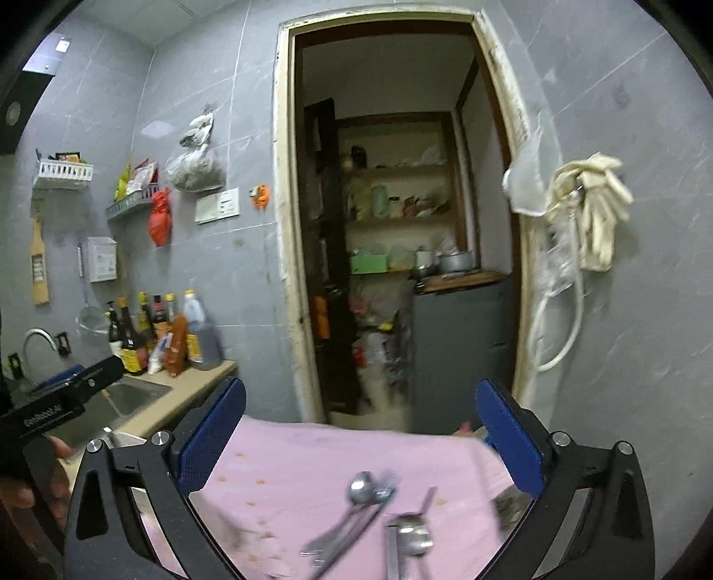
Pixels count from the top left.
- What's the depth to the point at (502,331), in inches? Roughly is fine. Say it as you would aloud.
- forty-two inches
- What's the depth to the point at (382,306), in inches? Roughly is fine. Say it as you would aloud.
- eighty inches
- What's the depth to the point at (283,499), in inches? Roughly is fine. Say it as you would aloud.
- twelve inches
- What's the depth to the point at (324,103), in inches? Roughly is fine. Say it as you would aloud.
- fifty-four inches
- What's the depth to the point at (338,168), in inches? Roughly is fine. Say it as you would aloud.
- sixty inches
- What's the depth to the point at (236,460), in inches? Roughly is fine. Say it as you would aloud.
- fourteen inches
